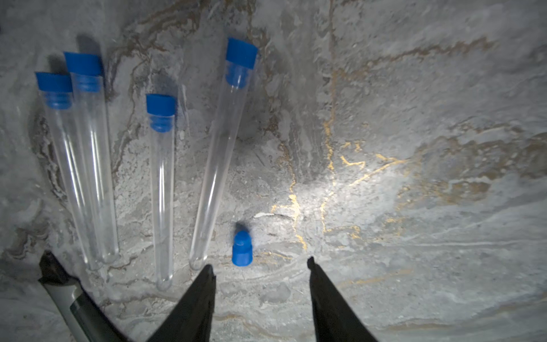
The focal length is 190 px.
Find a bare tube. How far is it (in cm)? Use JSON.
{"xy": [242, 51], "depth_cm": 10.6}
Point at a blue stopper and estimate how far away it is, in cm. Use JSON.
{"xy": [242, 250], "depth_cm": 14.6}
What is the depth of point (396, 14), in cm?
9.6
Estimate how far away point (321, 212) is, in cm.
13.6
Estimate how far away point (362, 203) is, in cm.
13.0
